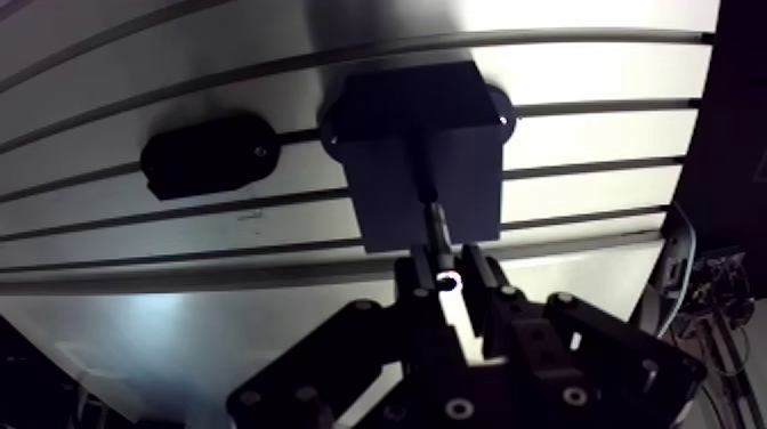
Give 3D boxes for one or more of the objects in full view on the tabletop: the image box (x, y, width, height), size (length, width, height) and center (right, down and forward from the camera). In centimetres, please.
1. black plastic part: [140, 114, 141, 86], [9.8, 4.1, 2.2], [-11.5, -3.7, 26.7] cm

